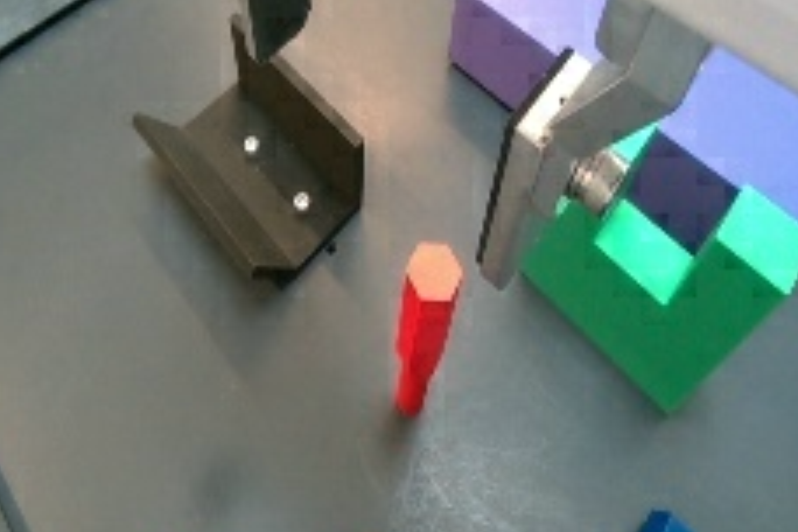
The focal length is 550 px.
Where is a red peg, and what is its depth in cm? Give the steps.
Position in the image: (432, 278)
Edges: (399, 325), (447, 335)
Span in the image = √((447 - 399)² + (335 - 325)²) = 49 px
Physical span ≈ 2.1 cm
Depth = focal length · physical span / span in the image = 550 · 2.1 / 49 = 23.6 cm
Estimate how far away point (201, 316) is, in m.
0.32
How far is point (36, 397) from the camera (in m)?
0.30
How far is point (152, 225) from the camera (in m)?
0.35
